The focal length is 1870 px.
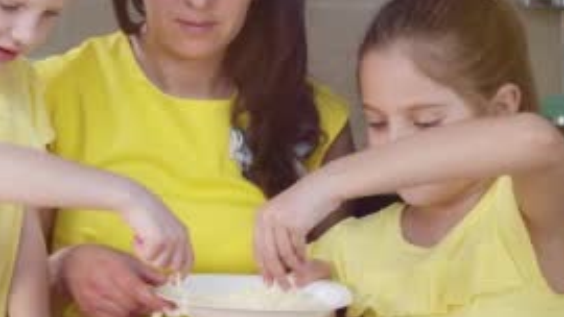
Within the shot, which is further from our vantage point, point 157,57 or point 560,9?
point 560,9

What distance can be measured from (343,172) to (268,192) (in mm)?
530

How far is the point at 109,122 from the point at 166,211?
65cm

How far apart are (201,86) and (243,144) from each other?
104mm

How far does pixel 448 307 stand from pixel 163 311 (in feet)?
1.15

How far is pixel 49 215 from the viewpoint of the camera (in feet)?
7.95

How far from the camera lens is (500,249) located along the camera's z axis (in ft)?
7.28

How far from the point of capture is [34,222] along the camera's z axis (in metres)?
2.25

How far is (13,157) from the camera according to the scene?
192 cm

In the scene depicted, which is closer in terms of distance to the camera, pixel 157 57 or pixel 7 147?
pixel 7 147

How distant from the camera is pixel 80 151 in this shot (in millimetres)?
2454

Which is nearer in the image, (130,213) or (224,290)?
(130,213)

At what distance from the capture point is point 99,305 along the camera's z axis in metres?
2.18

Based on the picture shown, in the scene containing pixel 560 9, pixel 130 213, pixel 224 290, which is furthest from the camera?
pixel 560 9

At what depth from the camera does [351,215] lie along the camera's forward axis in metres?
2.58

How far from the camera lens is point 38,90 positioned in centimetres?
237

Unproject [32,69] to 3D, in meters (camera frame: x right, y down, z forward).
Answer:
(-0.32, -0.11, 2.39)

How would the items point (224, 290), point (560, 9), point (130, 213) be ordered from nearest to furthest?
point (130, 213) < point (224, 290) < point (560, 9)

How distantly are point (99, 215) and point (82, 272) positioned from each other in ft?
0.67

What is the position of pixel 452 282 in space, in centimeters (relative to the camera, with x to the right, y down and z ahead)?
(20, 15, 224)

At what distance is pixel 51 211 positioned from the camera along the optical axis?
2421 millimetres

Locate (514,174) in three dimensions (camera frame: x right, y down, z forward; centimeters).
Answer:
(25, 2, 206)

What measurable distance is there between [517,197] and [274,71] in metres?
0.45
